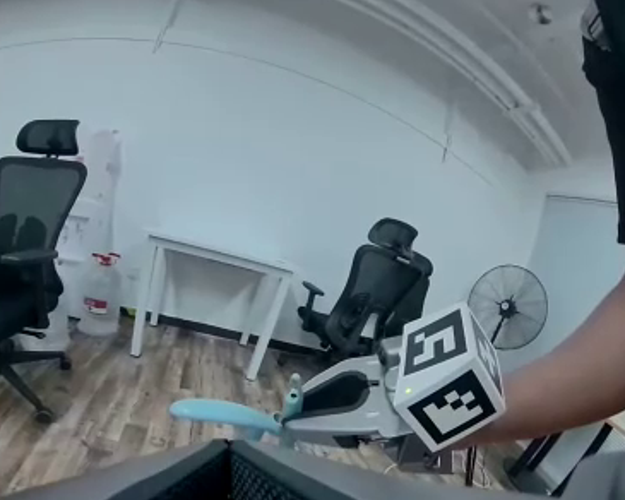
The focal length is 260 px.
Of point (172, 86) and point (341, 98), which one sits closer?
point (172, 86)

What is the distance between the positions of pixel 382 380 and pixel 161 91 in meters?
2.06

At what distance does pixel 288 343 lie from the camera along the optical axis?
200.7 centimetres

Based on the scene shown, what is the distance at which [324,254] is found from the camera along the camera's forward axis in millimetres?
2021

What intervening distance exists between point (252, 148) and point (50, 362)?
1.81 m

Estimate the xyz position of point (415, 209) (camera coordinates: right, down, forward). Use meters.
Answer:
(0.842, -0.343, 2.257)

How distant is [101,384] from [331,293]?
170.0cm

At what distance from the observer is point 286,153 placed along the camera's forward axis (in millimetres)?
1856

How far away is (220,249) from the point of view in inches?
49.03

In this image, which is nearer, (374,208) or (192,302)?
(192,302)

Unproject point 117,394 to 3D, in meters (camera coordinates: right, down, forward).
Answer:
(-0.857, 0.633, 0.811)

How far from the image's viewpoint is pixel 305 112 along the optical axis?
74.00 inches

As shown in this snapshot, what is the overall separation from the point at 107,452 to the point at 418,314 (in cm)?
240.3

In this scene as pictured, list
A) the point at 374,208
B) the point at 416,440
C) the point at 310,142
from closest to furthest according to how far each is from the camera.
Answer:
1. the point at 416,440
2. the point at 310,142
3. the point at 374,208

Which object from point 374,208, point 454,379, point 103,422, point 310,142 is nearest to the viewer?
point 454,379

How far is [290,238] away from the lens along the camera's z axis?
1.92m

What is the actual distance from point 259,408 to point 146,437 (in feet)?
2.09

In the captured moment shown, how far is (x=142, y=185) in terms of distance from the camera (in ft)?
5.03

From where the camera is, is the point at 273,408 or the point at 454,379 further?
the point at 273,408

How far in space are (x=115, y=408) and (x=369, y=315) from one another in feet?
4.70

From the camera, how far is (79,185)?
786mm

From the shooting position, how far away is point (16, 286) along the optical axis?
0.56 meters

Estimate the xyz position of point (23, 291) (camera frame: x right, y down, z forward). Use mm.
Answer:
(-1013, 79, 550)
